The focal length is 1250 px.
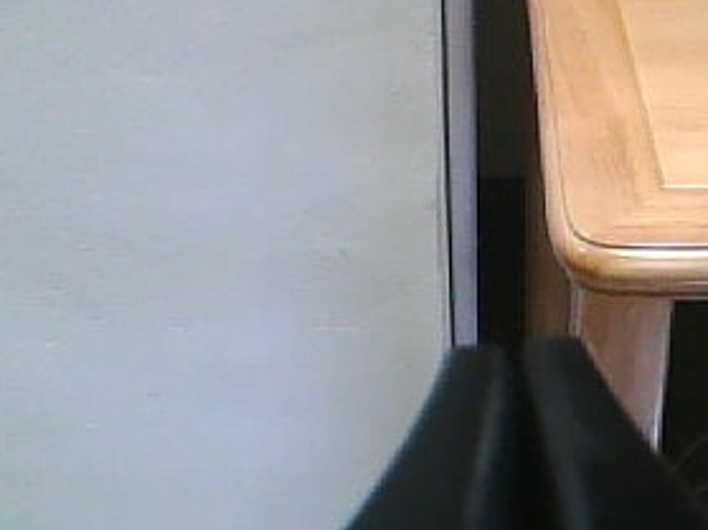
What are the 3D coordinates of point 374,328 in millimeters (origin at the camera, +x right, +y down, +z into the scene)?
(14, 41, 835)

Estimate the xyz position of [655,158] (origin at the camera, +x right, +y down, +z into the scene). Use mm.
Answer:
(115, -40, 470)

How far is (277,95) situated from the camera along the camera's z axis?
0.735 meters

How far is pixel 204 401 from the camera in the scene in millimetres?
871

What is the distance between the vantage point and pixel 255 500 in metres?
0.922

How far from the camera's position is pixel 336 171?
76.6 centimetres

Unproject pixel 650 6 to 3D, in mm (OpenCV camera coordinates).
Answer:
(139, -121, 573)

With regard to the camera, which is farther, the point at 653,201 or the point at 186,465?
the point at 186,465

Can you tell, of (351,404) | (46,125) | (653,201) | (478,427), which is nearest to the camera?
(478,427)

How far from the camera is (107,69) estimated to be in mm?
729

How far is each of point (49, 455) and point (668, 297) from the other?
0.564 metres

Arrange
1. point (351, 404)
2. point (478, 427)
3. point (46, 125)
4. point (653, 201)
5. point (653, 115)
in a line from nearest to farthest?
point (478, 427)
point (653, 201)
point (653, 115)
point (46, 125)
point (351, 404)

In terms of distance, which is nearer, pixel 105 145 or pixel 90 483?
pixel 105 145

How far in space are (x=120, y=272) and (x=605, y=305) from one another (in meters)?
0.433

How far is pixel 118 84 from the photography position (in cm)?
73.5

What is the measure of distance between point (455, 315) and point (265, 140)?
0.608 ft

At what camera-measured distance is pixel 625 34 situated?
551 millimetres

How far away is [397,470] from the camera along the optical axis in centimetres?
9.3

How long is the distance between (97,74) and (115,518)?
345mm

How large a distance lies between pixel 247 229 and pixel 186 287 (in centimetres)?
5.9

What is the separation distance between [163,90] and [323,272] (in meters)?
0.158

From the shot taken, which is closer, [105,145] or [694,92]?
[694,92]

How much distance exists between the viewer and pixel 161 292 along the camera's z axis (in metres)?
0.822
